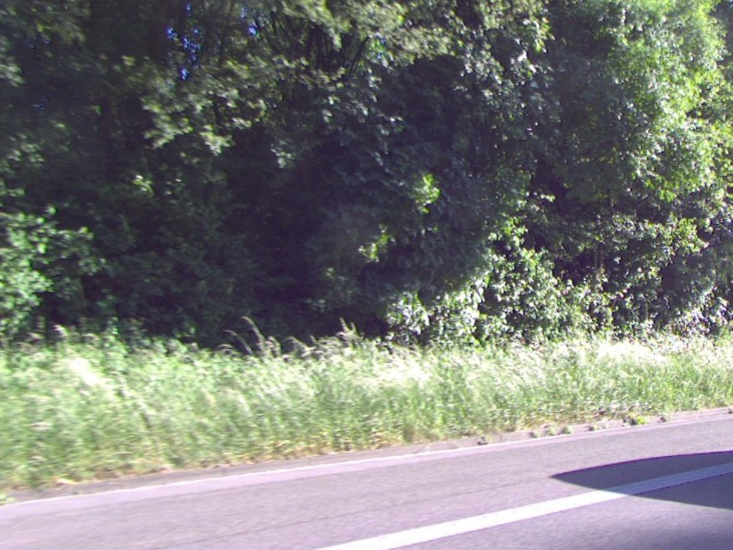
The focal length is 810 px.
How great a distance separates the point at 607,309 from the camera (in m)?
18.1

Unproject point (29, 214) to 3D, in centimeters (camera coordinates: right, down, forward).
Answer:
(-428, -73, 1072)

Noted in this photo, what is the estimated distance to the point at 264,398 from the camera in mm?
9130

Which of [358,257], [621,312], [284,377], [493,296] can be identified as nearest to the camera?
[284,377]

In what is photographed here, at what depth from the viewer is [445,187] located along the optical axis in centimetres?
1331

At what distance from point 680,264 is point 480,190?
837 cm

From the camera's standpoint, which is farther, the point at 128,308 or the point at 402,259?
the point at 402,259

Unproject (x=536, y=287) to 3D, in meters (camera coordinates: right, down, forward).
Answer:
(3.44, 0.23, 16.17)

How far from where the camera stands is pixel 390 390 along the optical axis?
10034 millimetres

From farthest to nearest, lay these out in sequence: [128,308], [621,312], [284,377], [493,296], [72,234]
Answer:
[621,312] > [493,296] > [128,308] > [72,234] > [284,377]

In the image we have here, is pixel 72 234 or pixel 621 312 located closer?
pixel 72 234

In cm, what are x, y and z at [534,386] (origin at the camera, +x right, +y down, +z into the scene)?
(245, 155, 1152)

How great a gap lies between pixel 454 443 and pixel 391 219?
417 cm

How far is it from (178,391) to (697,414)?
8.91 m

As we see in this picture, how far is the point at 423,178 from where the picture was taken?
12258 mm

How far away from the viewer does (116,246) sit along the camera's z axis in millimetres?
11908

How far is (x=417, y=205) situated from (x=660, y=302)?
9042 mm

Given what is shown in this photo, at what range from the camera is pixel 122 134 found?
12237 millimetres

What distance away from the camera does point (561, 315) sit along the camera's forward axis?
1724cm

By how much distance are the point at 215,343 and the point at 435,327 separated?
3.97 meters

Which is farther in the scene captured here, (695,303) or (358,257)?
(695,303)

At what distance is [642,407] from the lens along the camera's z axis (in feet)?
41.5

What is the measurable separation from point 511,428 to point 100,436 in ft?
17.8
